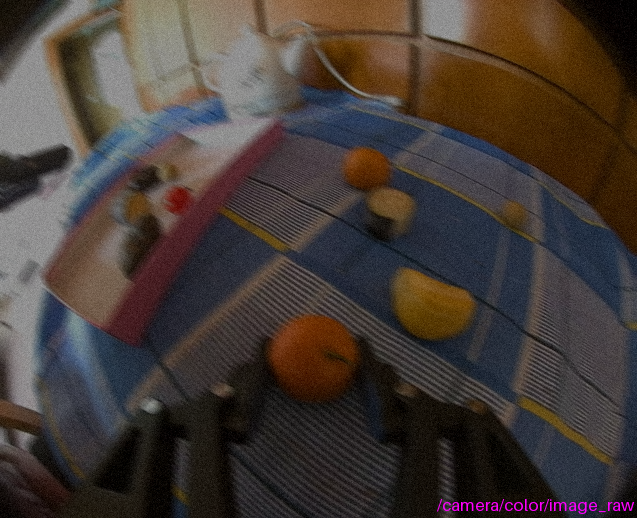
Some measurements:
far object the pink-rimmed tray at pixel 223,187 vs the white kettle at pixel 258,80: the white kettle
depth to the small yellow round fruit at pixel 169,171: 23.2 centimeters
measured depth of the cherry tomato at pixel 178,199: 18.2 centimeters
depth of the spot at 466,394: 10.1 centimeters
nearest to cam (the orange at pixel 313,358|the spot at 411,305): the orange at pixel 313,358
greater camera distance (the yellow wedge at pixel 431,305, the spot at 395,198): the spot at 395,198
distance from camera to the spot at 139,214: 18.8 centimeters
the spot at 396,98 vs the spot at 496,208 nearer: the spot at 496,208
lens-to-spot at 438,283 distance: 11.4 centimeters
